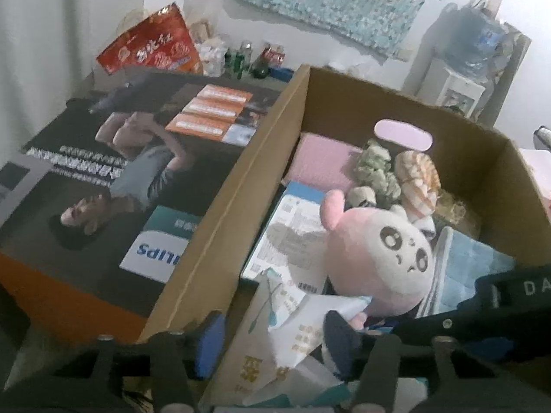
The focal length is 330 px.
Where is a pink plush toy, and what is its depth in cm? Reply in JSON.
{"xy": [377, 256], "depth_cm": 23.1}
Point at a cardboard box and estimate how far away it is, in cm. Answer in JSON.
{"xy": [481, 166], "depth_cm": 36.0}
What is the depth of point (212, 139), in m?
0.481
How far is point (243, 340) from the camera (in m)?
0.206
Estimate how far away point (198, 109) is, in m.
0.534
